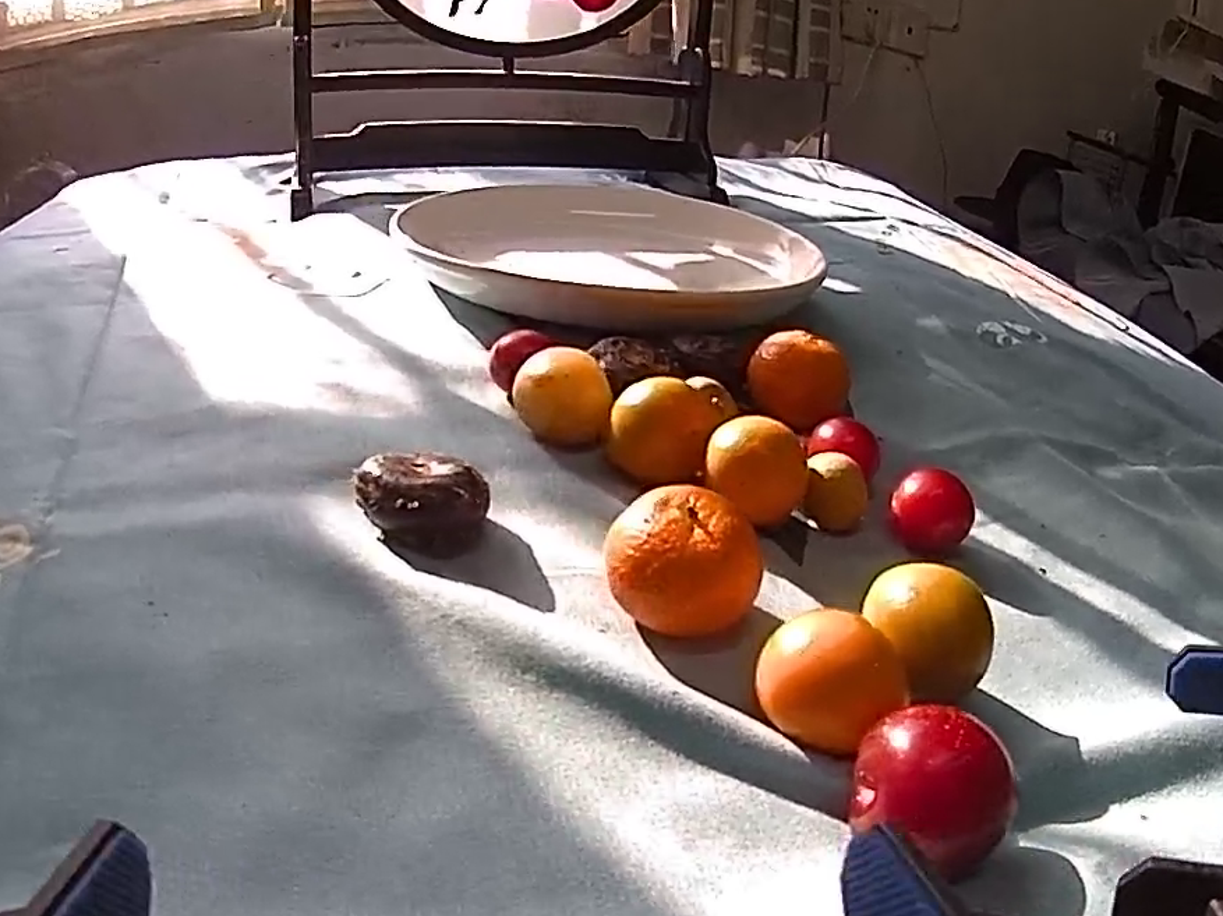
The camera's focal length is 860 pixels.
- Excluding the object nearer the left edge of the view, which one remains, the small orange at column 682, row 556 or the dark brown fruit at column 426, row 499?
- the small orange
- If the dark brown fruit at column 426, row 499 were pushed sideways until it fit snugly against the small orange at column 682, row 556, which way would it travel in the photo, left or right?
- right
